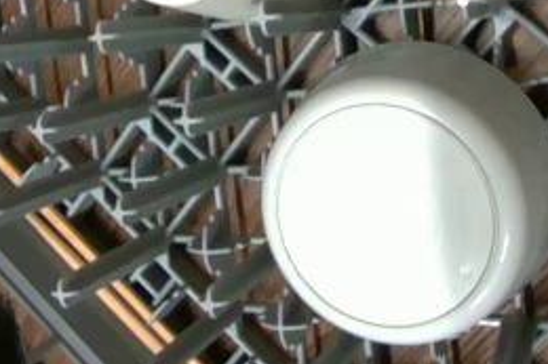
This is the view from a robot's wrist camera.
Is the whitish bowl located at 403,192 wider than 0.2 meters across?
no

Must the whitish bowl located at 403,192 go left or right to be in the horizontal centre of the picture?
left

